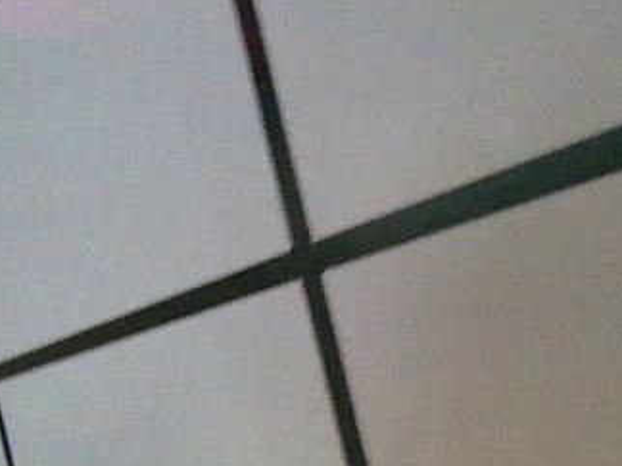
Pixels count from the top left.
Report the point-to-point distance between pixel [198, 108] and pixel [452, 85]. [cm] Roughly is fine. Just the number.

4

checking depth order, pixel [452, 85] or pixel [62, 119] nearer the camera?

pixel [452, 85]

If I drew a straight line from pixel [269, 317] to pixel [62, 119], how long would it be? [cm] Roughly is fine. Just the number.

6

Hey, which is nearer the camera, pixel [588, 302] or pixel [198, 108]?

pixel [588, 302]

